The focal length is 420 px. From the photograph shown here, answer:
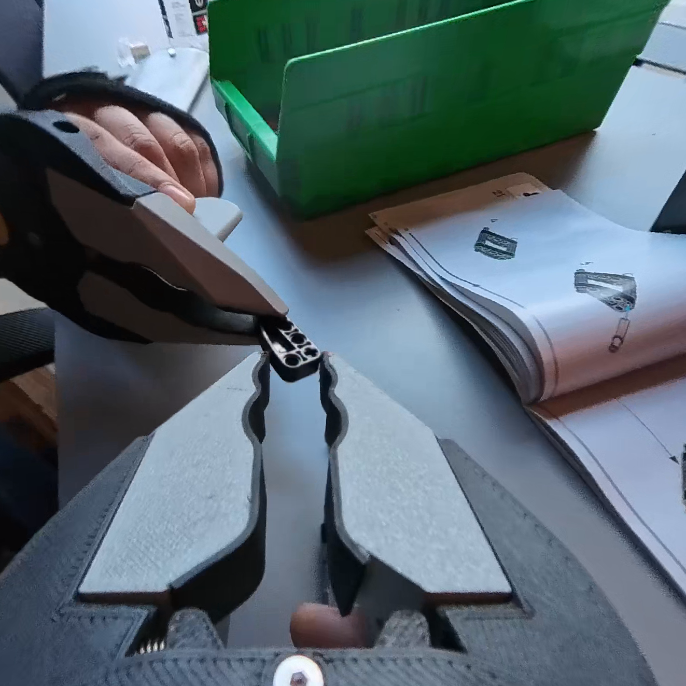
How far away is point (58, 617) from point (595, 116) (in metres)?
0.47

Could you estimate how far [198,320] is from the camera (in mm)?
164

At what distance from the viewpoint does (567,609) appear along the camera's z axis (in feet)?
0.20

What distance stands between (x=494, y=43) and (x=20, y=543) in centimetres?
42.8

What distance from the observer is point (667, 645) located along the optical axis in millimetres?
140

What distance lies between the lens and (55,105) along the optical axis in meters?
0.18

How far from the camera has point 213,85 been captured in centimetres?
40.9

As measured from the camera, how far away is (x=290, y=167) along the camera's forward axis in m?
0.30

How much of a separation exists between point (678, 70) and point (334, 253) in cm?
41.2

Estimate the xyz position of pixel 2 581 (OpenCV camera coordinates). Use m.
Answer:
(-0.053, 0.037, 0.054)

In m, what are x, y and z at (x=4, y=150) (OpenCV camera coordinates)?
(-0.129, -0.072, 0.154)

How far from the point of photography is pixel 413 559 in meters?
0.07

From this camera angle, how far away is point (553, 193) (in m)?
0.34

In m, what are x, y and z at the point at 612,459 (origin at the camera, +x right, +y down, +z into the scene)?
(0.110, 0.050, 0.183)

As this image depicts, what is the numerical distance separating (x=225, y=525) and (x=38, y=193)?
163 mm

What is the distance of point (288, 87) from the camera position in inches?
10.23

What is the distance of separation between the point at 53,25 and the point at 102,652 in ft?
4.03
